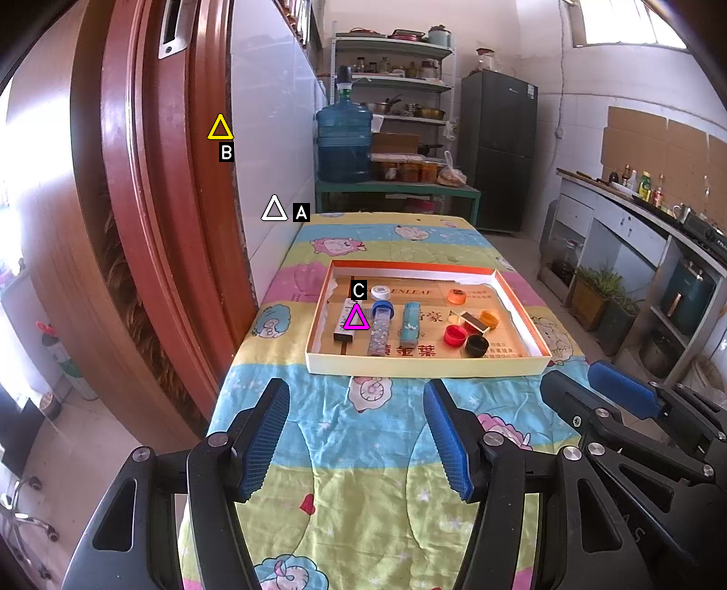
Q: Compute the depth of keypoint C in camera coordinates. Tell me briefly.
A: The distance from the camera to keypoint C is 0.376 meters.
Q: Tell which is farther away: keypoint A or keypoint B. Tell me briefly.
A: Of keypoint A and keypoint B, the one sitting further away is keypoint A.
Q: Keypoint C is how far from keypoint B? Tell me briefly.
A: Keypoint C lies at a distance from keypoint B of about 0.301 meters.
